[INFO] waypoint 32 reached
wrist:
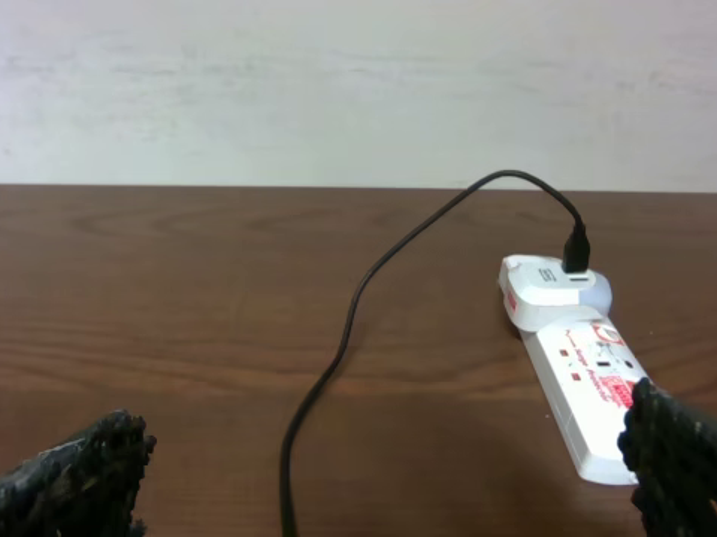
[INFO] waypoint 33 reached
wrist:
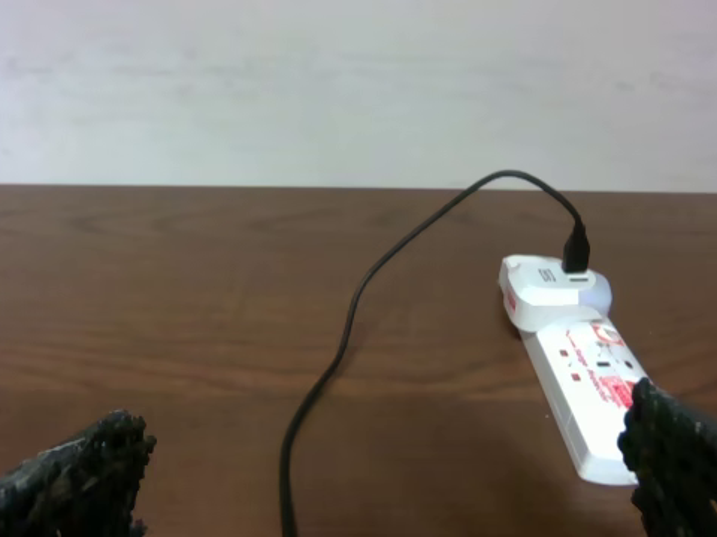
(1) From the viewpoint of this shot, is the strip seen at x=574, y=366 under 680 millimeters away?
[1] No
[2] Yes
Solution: 2
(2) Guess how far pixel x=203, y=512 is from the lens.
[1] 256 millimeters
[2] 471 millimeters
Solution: 1
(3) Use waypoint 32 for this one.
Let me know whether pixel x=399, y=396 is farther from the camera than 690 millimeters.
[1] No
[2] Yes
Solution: 1
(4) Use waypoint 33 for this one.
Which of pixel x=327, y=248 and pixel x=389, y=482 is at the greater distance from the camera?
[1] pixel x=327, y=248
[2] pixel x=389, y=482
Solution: 1
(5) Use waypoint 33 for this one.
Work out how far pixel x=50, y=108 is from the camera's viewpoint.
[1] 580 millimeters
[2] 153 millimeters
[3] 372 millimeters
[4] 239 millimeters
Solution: 1
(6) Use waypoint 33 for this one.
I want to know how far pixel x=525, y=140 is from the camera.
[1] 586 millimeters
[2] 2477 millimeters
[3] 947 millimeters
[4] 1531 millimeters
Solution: 1
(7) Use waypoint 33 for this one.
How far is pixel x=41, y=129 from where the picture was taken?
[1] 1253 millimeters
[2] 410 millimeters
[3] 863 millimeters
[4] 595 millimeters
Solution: 4
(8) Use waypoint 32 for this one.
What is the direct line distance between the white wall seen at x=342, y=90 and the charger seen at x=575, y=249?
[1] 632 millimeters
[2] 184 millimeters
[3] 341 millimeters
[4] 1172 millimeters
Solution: 3
